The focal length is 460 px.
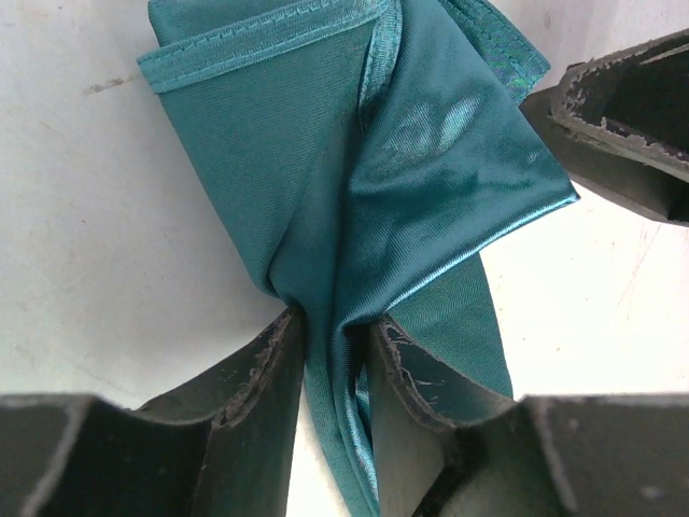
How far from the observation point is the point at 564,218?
234 mm

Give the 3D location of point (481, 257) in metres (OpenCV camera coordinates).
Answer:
(0.055, 0.000, 0.188)

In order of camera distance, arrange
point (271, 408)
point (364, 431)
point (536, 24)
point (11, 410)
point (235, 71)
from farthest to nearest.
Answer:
point (536, 24), point (364, 431), point (235, 71), point (271, 408), point (11, 410)

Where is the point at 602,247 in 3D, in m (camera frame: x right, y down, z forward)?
(0.143, -0.006, 0.260)

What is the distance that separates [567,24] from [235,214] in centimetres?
18.0

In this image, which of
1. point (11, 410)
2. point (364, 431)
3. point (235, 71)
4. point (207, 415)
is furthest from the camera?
point (364, 431)

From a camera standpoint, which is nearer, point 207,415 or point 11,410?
point 11,410

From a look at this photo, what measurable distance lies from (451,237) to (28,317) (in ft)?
0.365

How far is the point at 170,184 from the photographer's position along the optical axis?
0.123 meters

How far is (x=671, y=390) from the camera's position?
1.164 feet

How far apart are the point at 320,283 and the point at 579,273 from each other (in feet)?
0.574

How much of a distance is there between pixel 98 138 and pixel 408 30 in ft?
0.300

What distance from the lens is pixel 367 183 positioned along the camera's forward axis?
13.8cm

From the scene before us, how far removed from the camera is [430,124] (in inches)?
5.48

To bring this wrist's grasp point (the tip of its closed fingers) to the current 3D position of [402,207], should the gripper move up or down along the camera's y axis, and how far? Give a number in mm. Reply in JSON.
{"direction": "up", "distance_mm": 34}

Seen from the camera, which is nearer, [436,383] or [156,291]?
[436,383]

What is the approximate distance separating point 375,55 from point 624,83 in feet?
0.214

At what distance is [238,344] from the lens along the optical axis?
143 millimetres

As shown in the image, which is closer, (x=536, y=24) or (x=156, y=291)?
(x=156, y=291)

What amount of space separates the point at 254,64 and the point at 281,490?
11.0 cm

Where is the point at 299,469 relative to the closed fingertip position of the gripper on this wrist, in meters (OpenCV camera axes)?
(-0.010, 0.057, 0.015)

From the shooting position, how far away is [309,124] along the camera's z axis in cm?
12.9

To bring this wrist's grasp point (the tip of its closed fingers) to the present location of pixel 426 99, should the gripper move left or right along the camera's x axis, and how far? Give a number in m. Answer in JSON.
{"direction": "right", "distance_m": 0.031}

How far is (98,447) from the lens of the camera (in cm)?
3.3

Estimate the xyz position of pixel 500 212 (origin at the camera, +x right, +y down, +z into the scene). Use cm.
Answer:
(4.5, -1.3, 13.5)

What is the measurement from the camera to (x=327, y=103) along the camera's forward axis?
0.426ft

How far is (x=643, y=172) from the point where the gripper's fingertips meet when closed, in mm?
133
